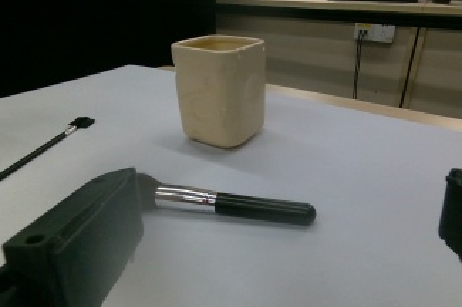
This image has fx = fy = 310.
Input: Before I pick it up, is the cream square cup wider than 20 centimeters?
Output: No.
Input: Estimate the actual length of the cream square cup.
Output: 13.7 centimeters.
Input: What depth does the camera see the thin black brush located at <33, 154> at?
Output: 33.6 centimeters.
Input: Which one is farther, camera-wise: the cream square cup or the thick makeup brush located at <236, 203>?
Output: The cream square cup.
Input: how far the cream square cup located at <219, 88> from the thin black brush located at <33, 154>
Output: 22.0 centimeters.
